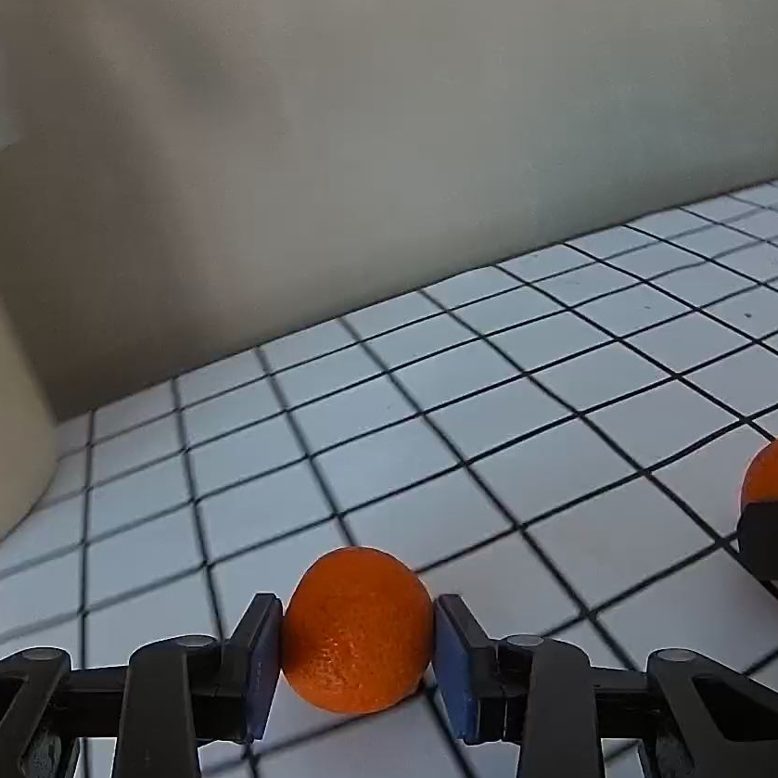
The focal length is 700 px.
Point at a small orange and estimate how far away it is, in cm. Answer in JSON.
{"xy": [356, 625], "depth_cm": 13.7}
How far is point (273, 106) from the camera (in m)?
0.343
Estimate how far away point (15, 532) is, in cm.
27.3
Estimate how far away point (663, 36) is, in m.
0.378
